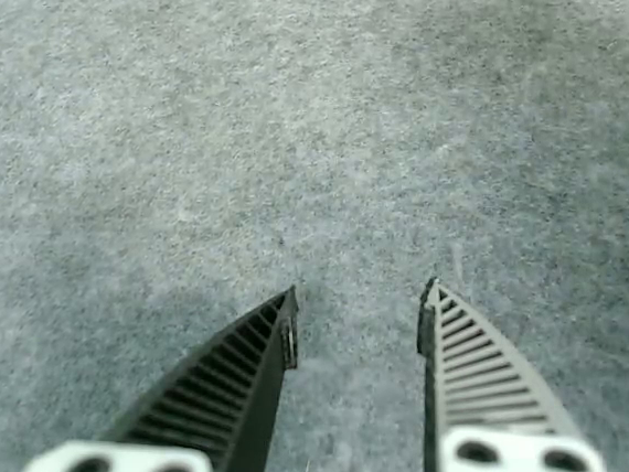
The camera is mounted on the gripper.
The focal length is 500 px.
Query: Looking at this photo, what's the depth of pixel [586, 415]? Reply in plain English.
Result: Pixel [586, 415] sits 150 millimeters from the camera.
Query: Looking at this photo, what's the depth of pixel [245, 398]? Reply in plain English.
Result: Pixel [245, 398] sits 97 millimeters from the camera.
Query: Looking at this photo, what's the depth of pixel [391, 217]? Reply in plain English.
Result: Pixel [391, 217] sits 191 millimeters from the camera.
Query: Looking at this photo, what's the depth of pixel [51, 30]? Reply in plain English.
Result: Pixel [51, 30] sits 278 millimeters from the camera.
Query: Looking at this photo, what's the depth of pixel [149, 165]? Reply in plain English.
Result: Pixel [149, 165] sits 222 millimeters from the camera.
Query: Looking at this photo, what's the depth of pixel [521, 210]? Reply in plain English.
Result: Pixel [521, 210] sits 184 millimeters from the camera.
